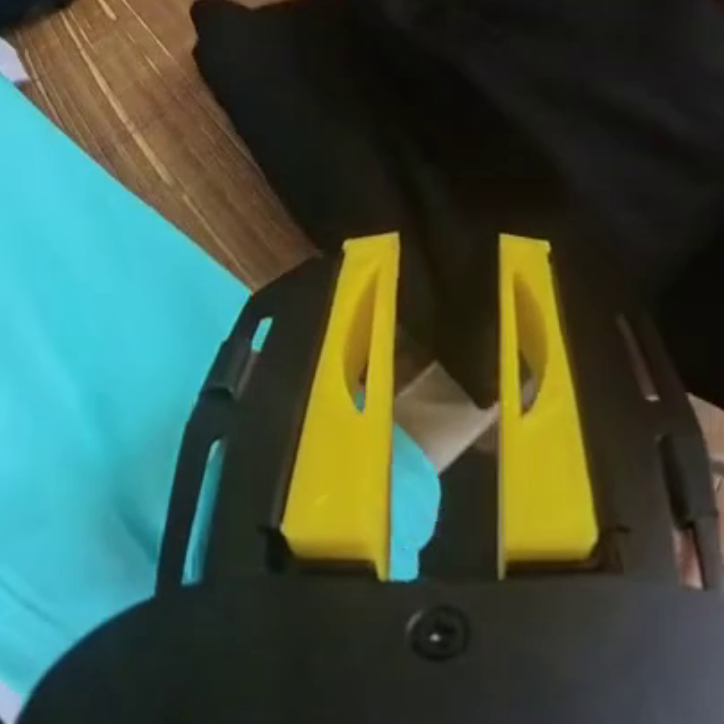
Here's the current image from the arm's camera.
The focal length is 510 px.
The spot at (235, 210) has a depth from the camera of 0.247 m.
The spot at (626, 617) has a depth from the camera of 0.051 m.
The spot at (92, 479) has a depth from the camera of 0.191 m.
